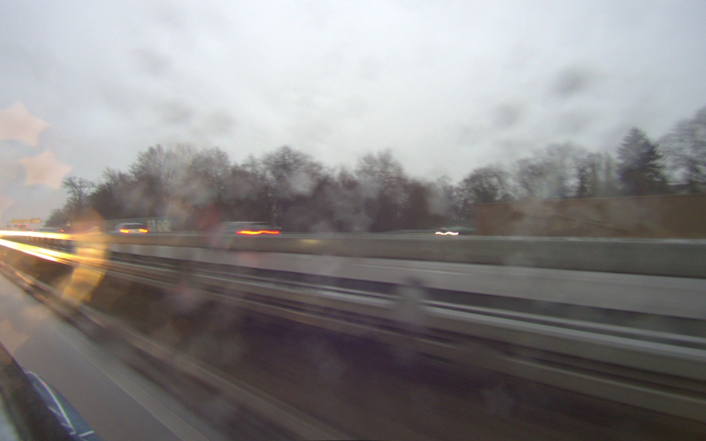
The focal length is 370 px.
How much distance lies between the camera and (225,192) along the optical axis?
52.8 metres

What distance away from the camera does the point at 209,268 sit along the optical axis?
11671mm

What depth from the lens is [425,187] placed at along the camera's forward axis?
5412 centimetres

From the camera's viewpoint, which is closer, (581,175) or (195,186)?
(195,186)

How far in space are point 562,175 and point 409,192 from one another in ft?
109

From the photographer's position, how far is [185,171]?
54051 millimetres

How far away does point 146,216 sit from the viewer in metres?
55.1

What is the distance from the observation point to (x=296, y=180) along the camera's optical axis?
48.8 m

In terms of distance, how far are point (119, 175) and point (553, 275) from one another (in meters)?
82.1

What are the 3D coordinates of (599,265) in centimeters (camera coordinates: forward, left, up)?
(208, -143, -26)

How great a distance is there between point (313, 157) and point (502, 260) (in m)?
54.7

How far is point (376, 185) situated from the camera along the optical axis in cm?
5975

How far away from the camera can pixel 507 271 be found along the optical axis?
237 cm

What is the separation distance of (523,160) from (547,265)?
7999 cm

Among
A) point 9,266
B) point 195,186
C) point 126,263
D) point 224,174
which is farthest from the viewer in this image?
point 224,174

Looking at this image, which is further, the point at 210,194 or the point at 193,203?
the point at 210,194

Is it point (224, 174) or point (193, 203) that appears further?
point (224, 174)

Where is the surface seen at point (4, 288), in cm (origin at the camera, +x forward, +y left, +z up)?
(906, 847, -166)

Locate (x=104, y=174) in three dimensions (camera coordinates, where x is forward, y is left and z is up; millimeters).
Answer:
(67834, 45014, 8087)

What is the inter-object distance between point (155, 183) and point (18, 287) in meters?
53.1

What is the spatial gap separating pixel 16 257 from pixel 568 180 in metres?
70.2

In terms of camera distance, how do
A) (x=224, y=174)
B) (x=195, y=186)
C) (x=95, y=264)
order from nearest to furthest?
(x=95, y=264), (x=195, y=186), (x=224, y=174)

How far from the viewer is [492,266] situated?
259cm
